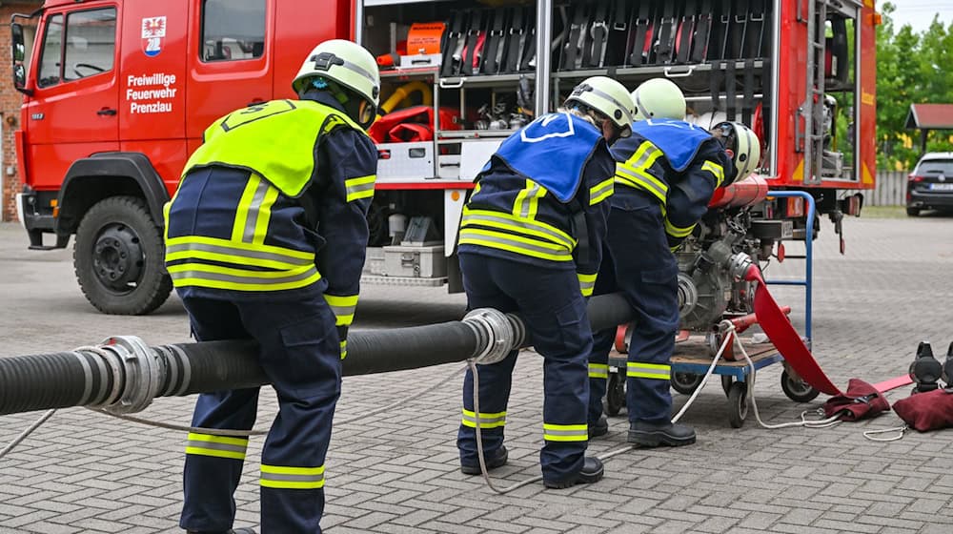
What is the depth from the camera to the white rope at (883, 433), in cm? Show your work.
Opposite edges: (862, 436), (908, 429)
True span across the view ≈ 24.0 cm
Span in the image = sqrt((908 - 862)^2 + (436 - 429)^2) = 47 px
Focal length ≈ 1240 px
Distance = focal length * true span / span in the image = 1240 * 24.0 / 47 = 633.2 cm
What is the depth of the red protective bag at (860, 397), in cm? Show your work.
Opposite edges: (822, 405), (890, 405)
True span across the view ≈ 37.9 cm
Span in the image = 890 - 822 = 68 px
Distance = focal length * true span / span in the image = 1240 * 37.9 / 68 = 691.1 cm
